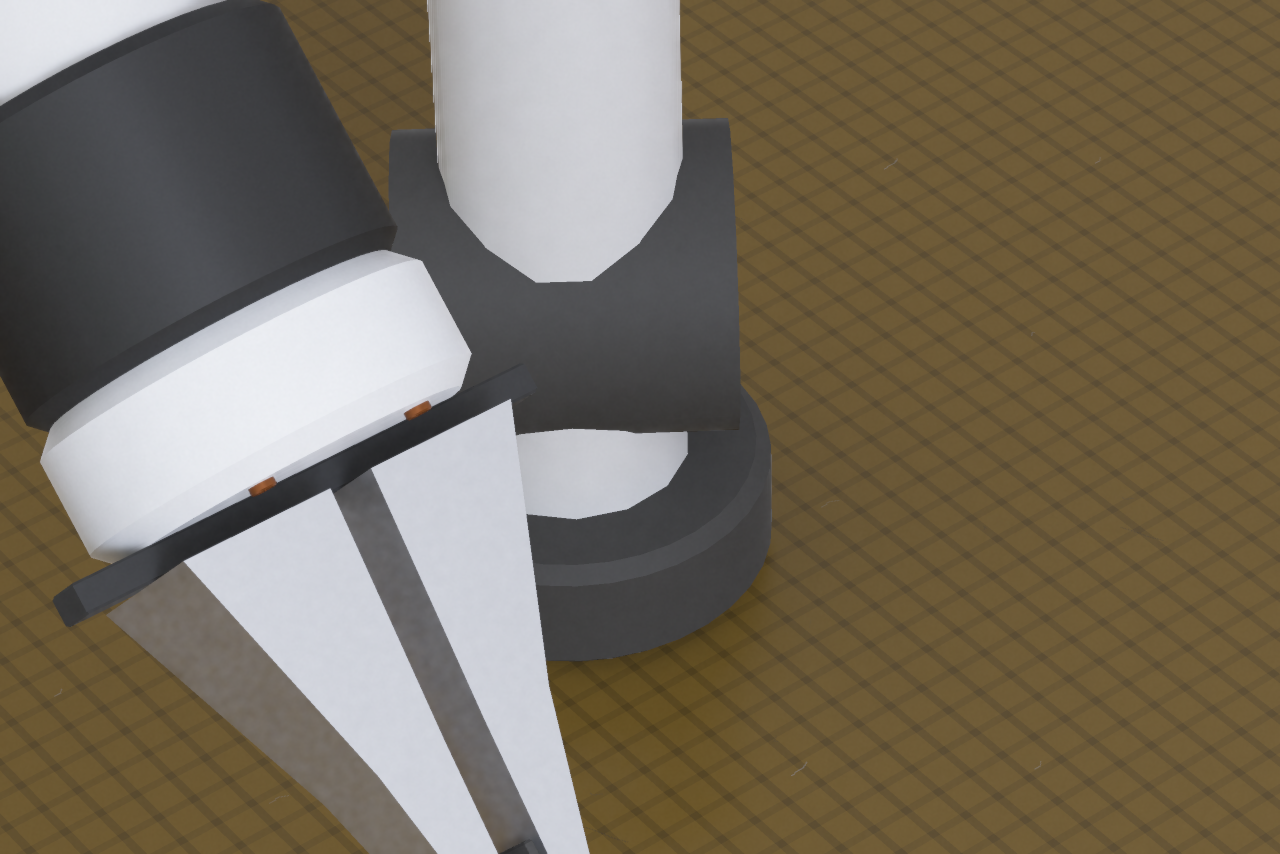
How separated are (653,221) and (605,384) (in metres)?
0.045

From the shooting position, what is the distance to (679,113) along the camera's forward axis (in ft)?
4.091

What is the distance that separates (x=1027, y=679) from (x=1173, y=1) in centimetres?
31.7

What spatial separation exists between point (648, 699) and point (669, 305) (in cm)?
11.5

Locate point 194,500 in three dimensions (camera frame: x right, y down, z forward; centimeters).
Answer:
(-7.6, 1.3, 82.9)

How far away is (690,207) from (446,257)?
0.064 m

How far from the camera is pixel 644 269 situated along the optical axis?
49.11 inches

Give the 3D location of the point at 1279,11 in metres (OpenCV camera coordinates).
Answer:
(0.201, -0.131, 1.529)

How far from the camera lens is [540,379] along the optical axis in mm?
1256

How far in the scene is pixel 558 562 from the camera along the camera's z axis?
1.287 m

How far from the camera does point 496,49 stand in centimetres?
120.1

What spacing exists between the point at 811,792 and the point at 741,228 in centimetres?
24.0

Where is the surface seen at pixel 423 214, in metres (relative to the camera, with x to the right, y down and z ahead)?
(-0.056, -0.055, 1.251)

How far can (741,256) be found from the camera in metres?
1.441

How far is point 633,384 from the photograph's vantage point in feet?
4.130

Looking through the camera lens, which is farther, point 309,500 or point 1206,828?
point 1206,828

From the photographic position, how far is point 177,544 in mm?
843

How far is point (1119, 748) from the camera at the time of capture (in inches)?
50.32

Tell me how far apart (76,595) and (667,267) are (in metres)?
0.434

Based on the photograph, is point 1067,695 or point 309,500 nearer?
point 309,500

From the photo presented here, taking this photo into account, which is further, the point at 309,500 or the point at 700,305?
the point at 700,305
